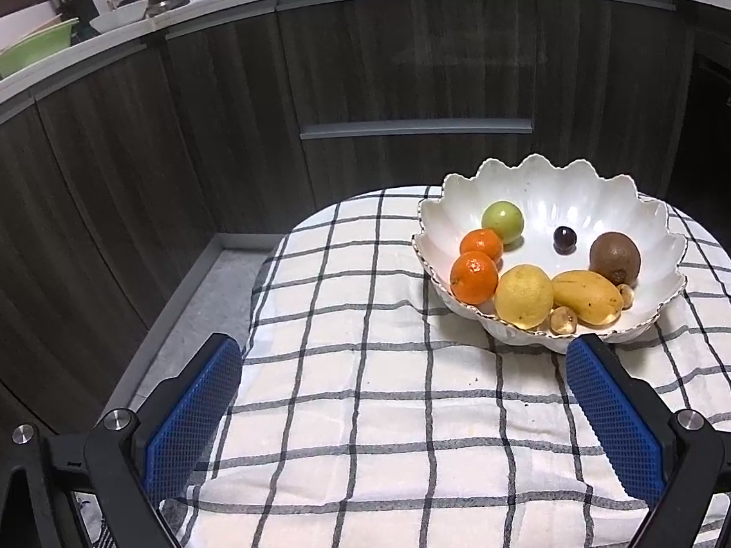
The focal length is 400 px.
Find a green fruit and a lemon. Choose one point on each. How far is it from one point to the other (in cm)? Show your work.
Green fruit: at (502, 222), depth ≈ 42.9 cm
Lemon: at (524, 296), depth ≈ 32.5 cm
Difference in the image plane ≈ 6.4 cm
Depth difference = 42.9 - 32.5 = 10.4 cm
Straight-line distance = sqrt(difference in the image plane^2 + depth difference^2) = sqrt(6.4^2 + 10.4^2) = 12.2 cm
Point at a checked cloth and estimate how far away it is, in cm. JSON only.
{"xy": [396, 431], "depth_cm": 28.7}
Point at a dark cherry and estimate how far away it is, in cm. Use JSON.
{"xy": [564, 239], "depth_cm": 42.3}
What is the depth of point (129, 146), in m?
0.82
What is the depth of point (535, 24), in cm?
77.0
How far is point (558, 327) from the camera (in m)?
0.33
